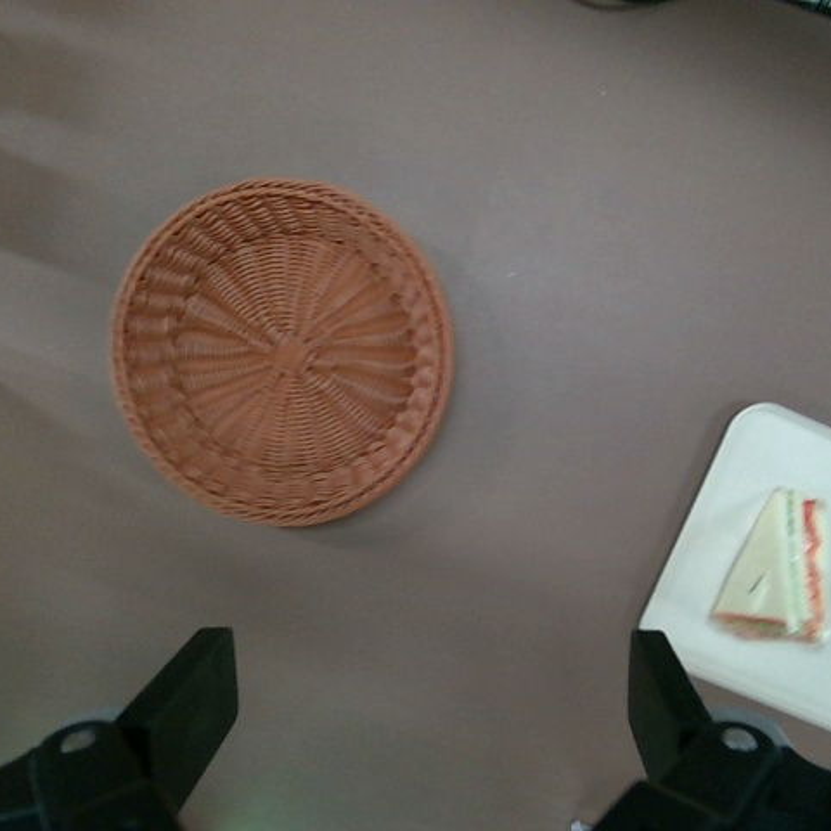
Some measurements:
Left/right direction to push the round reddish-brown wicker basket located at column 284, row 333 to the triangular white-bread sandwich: right.
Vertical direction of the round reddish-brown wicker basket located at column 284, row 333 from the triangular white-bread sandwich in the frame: up
